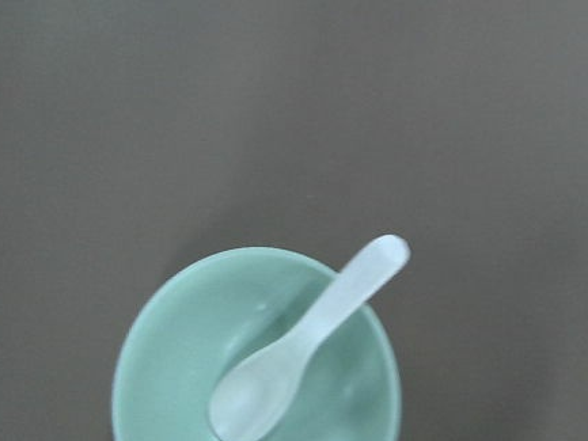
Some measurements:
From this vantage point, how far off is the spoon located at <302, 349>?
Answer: 0.316 meters
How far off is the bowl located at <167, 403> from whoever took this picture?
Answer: 0.312 meters
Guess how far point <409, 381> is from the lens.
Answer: 0.310 meters
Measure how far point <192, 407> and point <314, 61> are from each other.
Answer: 0.200 meters
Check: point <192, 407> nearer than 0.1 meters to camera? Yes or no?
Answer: no
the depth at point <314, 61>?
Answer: 0.364 meters
